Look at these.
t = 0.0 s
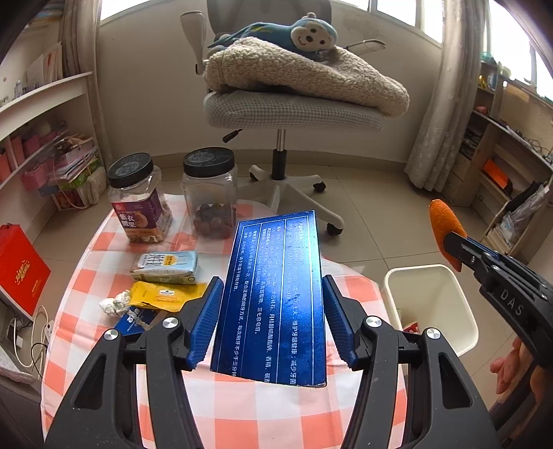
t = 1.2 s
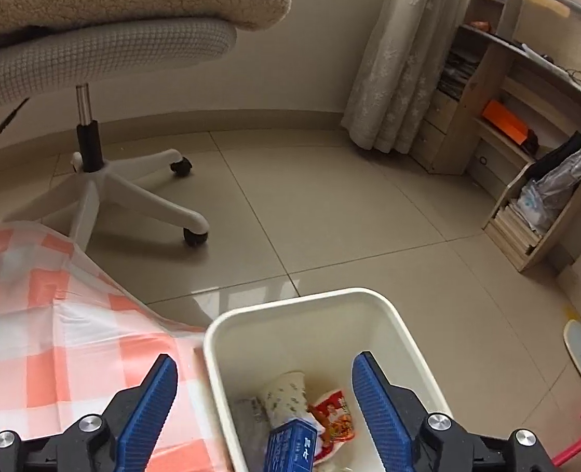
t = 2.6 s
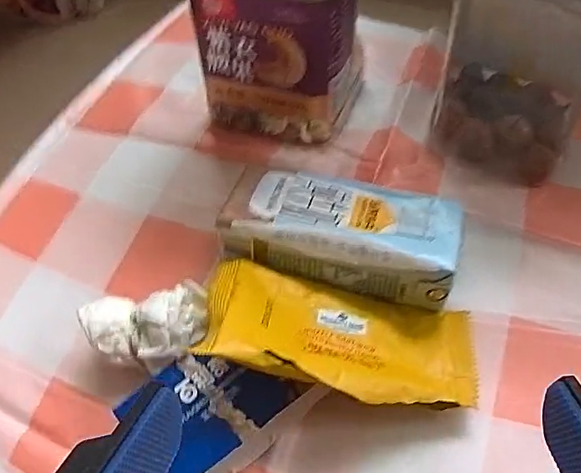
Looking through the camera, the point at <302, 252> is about 24.7 cm away.
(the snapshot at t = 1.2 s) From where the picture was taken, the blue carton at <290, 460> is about 31.9 cm away.
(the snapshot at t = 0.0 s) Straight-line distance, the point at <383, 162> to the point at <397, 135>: 22.9 cm.
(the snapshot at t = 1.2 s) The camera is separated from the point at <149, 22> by 31.9 cm.
